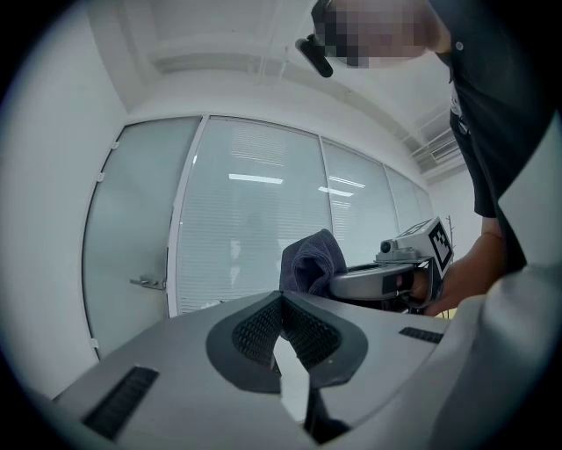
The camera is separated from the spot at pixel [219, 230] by 78.4 centimetres.
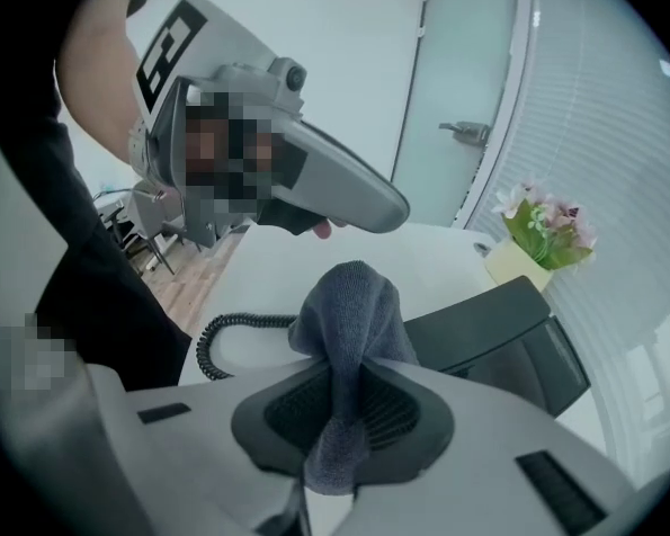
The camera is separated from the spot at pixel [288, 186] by 7.8 centimetres.
